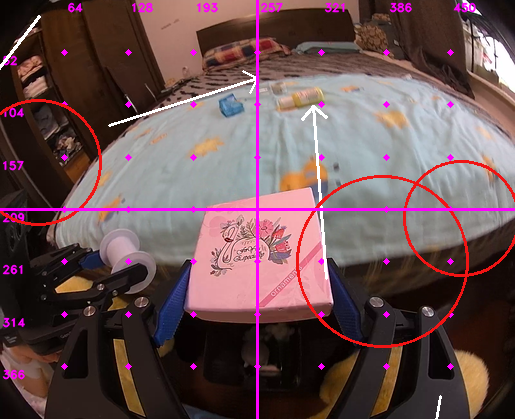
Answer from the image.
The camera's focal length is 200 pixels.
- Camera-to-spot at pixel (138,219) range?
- About 22.3 cm.
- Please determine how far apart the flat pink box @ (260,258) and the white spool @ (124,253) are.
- About 13.1 cm.
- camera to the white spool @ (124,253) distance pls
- About 14.6 cm.
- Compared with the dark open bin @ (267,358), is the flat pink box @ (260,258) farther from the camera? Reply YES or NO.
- NO.
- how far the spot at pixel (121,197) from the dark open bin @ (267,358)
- About 52.7 cm.
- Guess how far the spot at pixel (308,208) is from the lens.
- About 11.3 cm.
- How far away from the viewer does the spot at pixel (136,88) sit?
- About 126.7 cm.
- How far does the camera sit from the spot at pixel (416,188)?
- About 14.6 cm.
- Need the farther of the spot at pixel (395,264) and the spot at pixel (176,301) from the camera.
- The spot at pixel (395,264).
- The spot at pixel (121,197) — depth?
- About 26.5 cm.
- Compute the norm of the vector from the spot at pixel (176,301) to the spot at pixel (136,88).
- About 193.5 cm.
